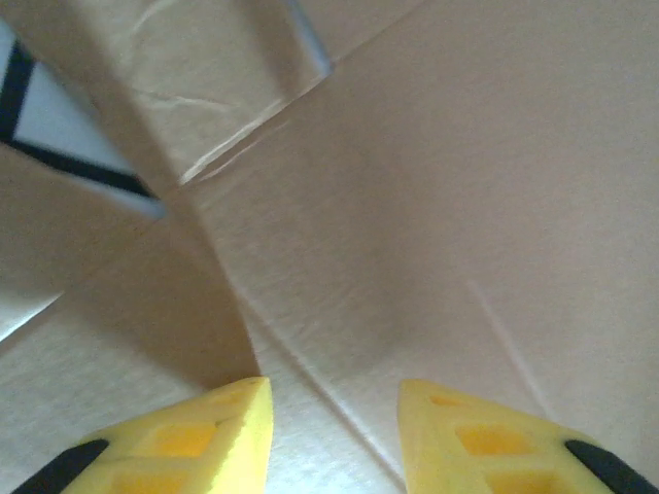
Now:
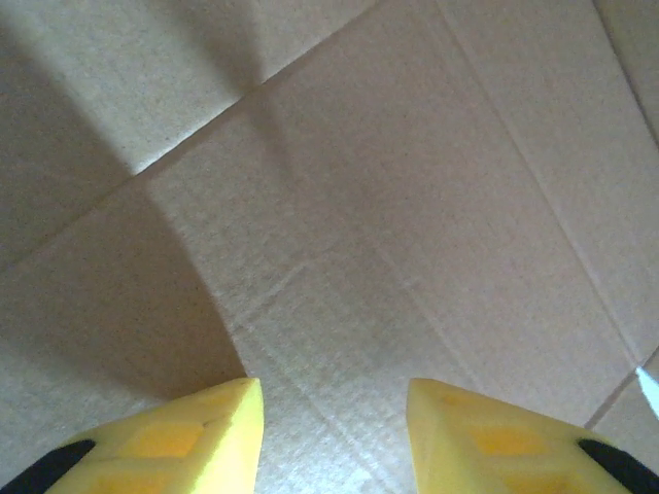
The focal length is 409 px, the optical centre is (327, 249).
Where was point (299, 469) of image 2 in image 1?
hidden
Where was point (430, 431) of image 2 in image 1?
on the gripper
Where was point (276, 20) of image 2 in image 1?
out of view
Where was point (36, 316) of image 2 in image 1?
out of view
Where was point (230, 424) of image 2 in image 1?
on the gripper
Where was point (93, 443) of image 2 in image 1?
on the gripper
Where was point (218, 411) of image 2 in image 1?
on the gripper
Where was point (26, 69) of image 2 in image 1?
out of view
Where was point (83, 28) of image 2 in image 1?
out of view
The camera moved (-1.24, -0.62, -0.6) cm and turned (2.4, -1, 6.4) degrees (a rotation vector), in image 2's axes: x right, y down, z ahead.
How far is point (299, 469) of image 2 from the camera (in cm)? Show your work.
Match in image 1: hidden, so can't triangulate
Depth by eye ≈ 10.3 cm
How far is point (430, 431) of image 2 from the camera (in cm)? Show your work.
Match in image 1: it moves with the camera, so can't triangulate
Depth by eye ≈ 7.6 cm
